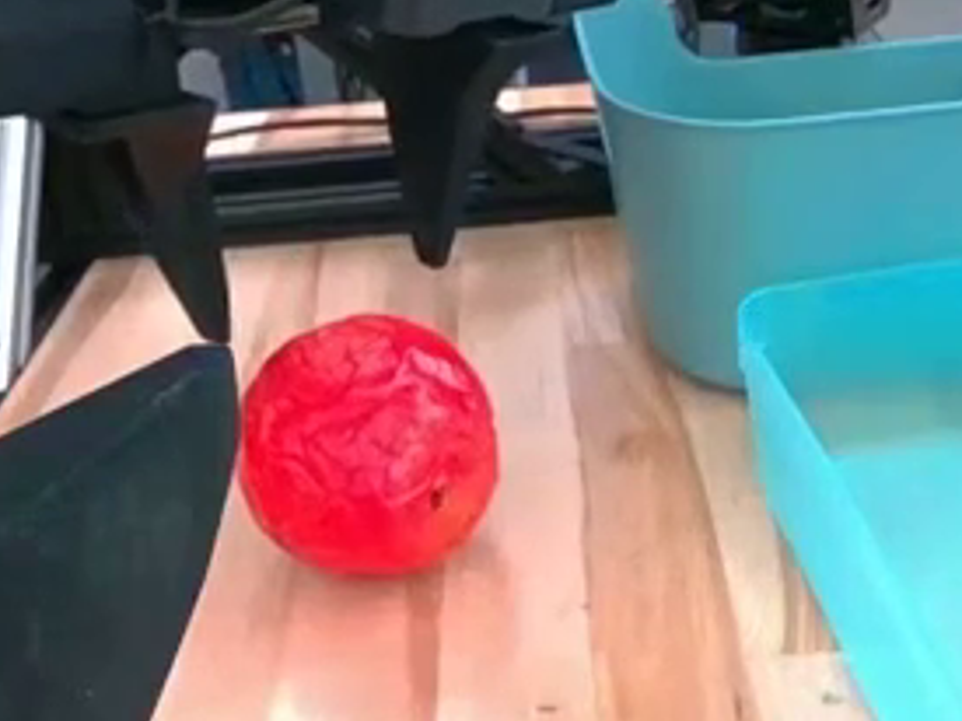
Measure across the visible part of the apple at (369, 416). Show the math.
Actual size: about 7.8 cm
Endpoints: (369, 313), (369, 575)
Apparent size = 575 - 313 = 262 px
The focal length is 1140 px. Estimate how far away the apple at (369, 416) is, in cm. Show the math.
Depth = focal length * actual size / apparent size = 1140 * 7.8 / 262 = 33.9 cm
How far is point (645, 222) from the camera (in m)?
0.40
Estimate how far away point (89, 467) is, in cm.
7.9
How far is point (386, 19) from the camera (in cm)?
24.2
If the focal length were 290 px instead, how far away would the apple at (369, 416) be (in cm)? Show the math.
Depth = focal length * actual size / apparent size = 290 * 7.8 / 262 = 8.6 cm
